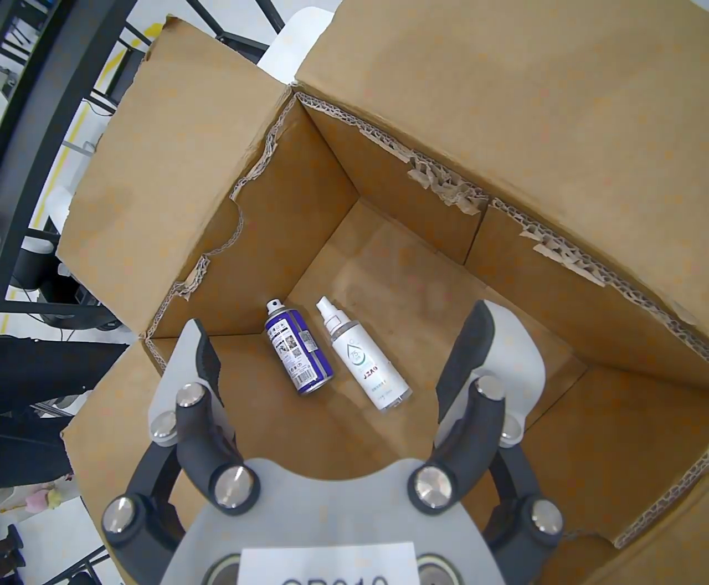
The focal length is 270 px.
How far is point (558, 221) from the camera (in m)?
0.12
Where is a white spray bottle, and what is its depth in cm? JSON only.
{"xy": [361, 361], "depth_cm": 26.4}
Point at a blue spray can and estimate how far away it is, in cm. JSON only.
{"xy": [300, 355], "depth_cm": 28.6}
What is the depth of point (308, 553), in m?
0.05
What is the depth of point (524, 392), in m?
0.08
